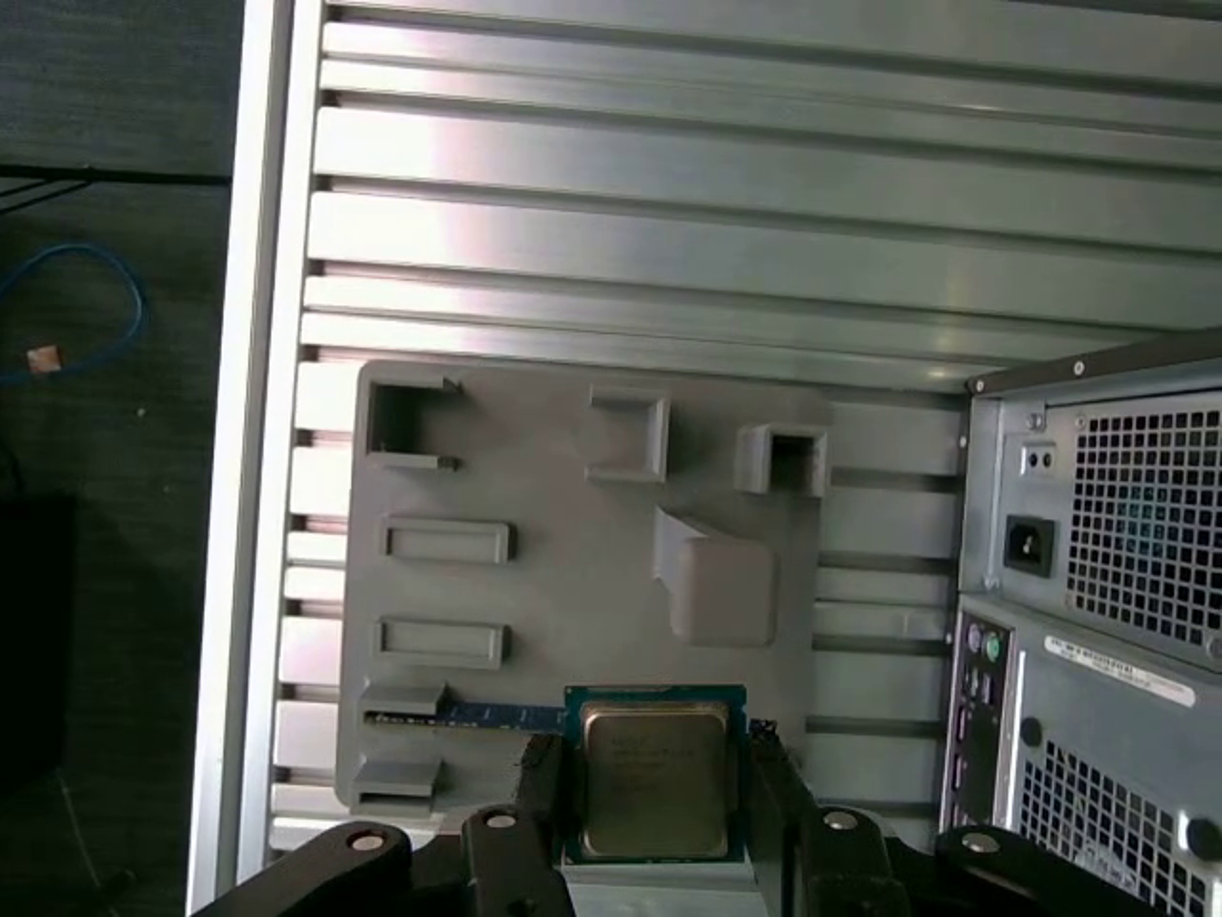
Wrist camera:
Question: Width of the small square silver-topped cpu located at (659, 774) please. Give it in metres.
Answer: I'd say 0.029 m.

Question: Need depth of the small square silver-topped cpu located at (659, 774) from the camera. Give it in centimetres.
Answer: 15.2 cm from the camera.

